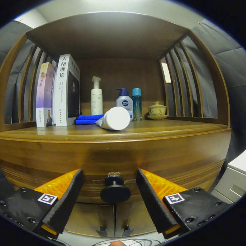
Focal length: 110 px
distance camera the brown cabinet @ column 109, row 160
about 13.8 cm

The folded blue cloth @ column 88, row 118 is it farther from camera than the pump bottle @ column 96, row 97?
no

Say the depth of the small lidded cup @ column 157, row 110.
about 42.8 cm

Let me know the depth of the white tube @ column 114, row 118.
about 16.1 cm

